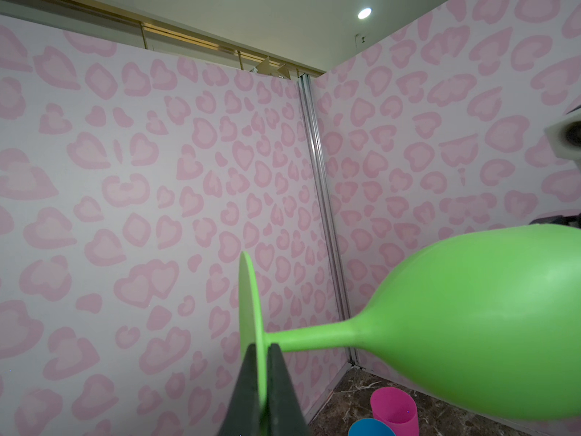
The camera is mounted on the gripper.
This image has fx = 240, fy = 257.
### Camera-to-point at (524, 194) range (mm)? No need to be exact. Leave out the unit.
605

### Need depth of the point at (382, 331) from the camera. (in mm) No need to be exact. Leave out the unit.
111

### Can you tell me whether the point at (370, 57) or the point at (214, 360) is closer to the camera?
point at (214, 360)

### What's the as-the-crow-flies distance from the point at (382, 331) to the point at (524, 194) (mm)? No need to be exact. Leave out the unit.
687

